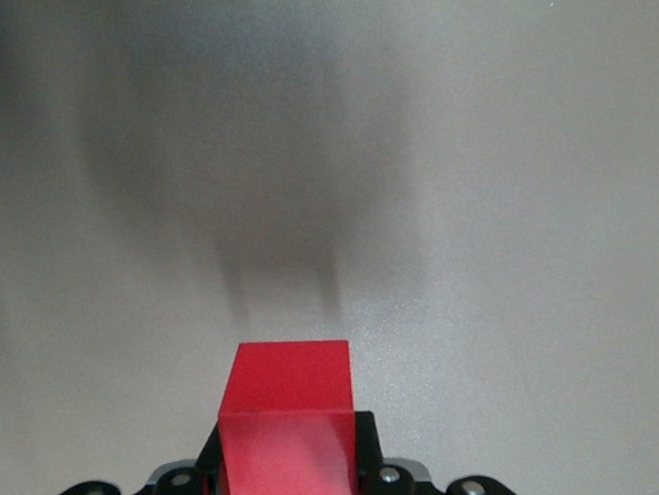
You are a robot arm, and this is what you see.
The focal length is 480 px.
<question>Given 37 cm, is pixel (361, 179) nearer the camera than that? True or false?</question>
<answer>True</answer>
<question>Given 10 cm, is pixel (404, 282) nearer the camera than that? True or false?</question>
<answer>False</answer>
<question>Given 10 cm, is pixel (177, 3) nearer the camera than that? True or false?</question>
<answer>False</answer>
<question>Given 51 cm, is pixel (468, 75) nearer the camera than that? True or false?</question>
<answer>True</answer>
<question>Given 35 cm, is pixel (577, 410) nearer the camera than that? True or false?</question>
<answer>True</answer>
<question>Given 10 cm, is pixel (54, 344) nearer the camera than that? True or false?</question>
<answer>False</answer>
